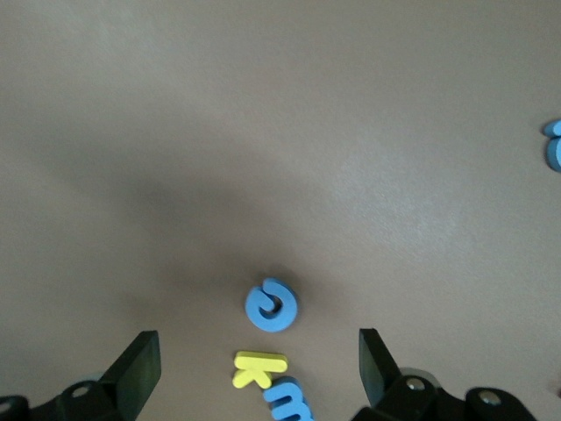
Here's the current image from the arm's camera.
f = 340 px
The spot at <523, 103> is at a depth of 0.205 m.
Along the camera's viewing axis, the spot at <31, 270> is 0.224 m out.
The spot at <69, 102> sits 0.215 m from the camera.
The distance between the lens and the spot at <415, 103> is 0.208 m.
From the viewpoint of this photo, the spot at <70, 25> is 0.212 m away.
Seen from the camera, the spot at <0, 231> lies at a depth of 0.223 m.
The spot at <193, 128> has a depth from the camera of 0.214 m.
